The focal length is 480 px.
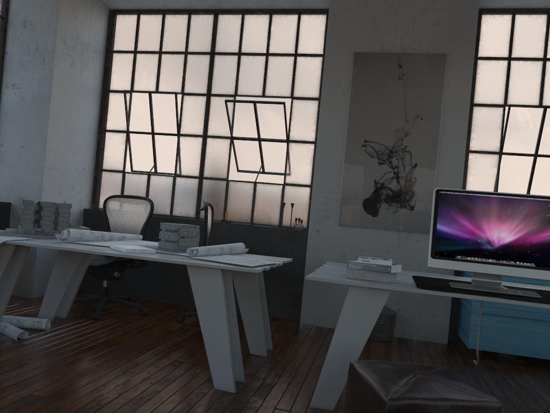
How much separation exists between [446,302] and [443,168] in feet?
3.99

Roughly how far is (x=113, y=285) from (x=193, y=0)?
10.3 feet

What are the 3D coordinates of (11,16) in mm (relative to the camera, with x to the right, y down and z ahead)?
(-2607, -2005, 4712)

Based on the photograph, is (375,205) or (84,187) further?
(84,187)

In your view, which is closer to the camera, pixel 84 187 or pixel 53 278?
pixel 53 278

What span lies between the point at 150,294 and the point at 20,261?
207 cm

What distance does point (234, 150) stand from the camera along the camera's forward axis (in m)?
5.21

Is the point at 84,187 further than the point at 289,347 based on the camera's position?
Yes

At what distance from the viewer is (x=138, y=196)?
457 cm

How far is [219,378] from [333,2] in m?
3.63

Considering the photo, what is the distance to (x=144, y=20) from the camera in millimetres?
5341

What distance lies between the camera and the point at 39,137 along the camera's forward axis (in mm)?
4616

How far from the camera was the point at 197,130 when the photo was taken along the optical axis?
17.0ft

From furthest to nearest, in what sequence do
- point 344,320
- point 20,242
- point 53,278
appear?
point 53,278 > point 20,242 > point 344,320

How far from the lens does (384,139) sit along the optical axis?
443cm

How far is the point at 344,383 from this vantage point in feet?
8.26

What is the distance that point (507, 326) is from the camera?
3810 mm

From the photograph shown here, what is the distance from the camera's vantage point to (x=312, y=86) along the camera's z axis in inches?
194

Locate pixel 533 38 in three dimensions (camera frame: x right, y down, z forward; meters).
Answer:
(2.44, -1.71, 4.49)

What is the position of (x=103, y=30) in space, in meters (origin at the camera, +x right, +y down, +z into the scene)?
(-1.92, -2.11, 5.34)

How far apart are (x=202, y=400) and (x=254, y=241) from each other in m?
2.49

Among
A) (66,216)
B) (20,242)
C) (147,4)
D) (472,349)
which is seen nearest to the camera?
(20,242)

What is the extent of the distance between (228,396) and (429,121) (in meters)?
3.06
